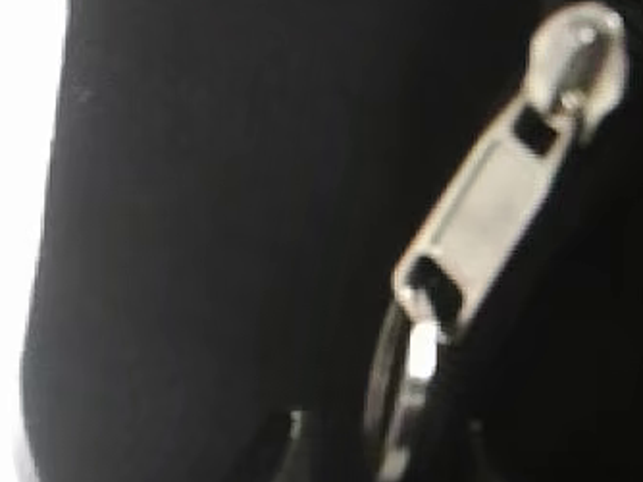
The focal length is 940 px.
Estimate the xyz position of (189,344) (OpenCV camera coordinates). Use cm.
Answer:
(-1.9, 1.5, 14.0)

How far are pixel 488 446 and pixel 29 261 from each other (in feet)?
0.54

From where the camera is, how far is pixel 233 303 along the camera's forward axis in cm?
13.6

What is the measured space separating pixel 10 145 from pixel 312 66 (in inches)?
6.86

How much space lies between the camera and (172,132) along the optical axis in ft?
0.43

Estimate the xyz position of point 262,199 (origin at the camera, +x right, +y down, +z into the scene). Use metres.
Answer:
(-0.008, -0.006, 0.131)

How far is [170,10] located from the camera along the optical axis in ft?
0.41

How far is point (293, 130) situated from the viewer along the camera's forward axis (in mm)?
126

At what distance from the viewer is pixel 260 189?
0.427ft

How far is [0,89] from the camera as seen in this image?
29.2 cm

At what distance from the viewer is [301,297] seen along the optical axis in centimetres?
13.1

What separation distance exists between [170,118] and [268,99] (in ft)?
0.05

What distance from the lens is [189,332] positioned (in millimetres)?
140

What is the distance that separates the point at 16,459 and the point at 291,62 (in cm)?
11.7

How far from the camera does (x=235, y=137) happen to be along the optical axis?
12.9 centimetres

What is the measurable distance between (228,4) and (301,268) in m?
0.04

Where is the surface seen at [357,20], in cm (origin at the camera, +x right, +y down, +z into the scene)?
(0.4, -2.8, 11.8)
